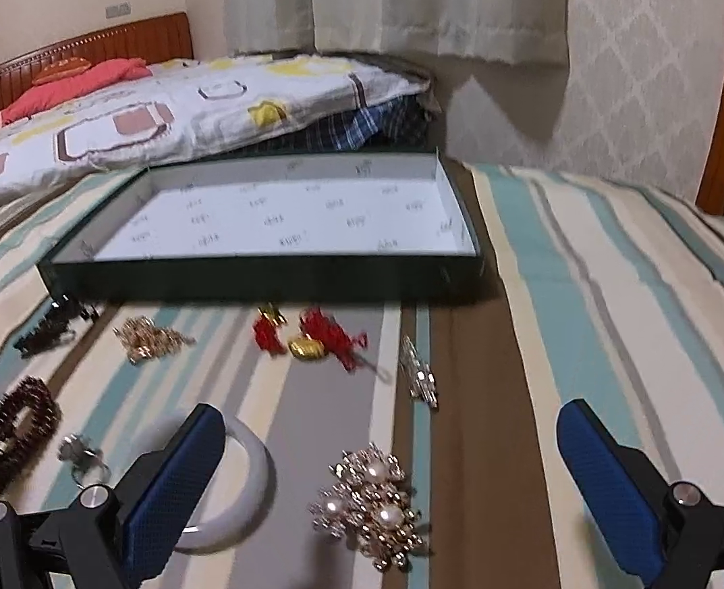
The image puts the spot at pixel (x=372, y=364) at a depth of 22 cm.
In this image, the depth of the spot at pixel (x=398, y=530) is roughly 13 cm.
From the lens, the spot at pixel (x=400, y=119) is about 97 cm away.
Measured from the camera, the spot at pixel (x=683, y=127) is 56 cm away.
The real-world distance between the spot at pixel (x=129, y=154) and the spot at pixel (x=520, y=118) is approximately 83 cm.
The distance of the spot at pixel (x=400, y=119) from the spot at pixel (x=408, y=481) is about 97 cm.
